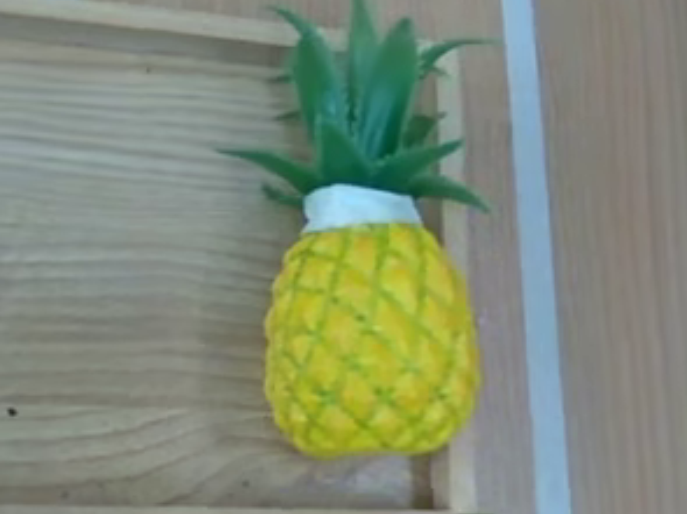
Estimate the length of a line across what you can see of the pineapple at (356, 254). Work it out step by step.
Physical size ~ 11.4 cm
Opposite edges: (347, 34), (365, 452)
Size in pixels = sqrt((365 - 347)**2 + (452 - 34)**2) = 418 px
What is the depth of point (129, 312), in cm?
27.2
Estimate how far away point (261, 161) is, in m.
0.251
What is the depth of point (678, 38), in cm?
34.7
